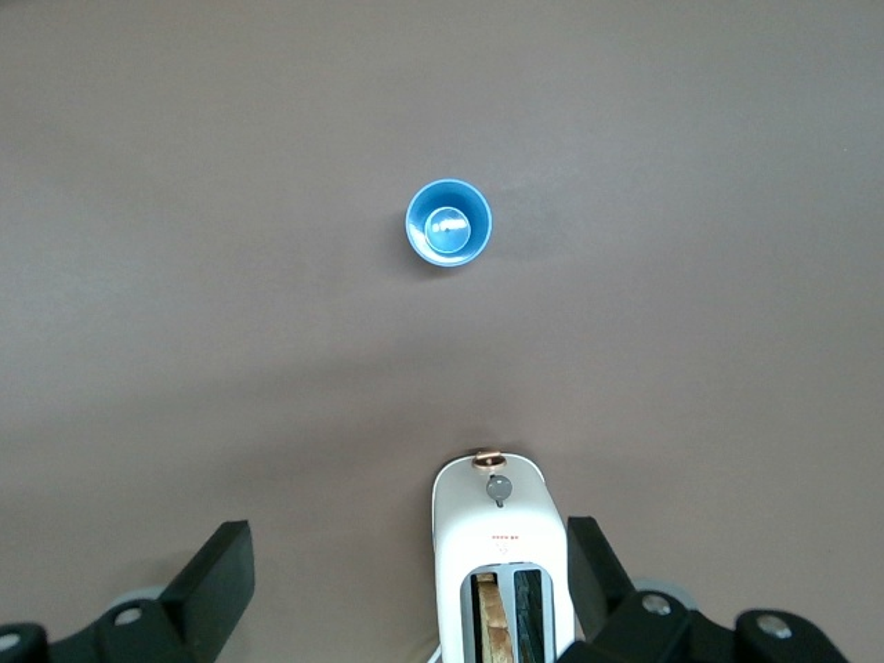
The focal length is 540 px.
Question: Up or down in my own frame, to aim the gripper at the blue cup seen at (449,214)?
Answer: Up.

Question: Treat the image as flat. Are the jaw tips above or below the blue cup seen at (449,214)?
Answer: Below.

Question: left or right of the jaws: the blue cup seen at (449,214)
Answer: Right.

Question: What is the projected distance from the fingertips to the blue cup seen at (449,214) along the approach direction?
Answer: ~42.3 centimeters.

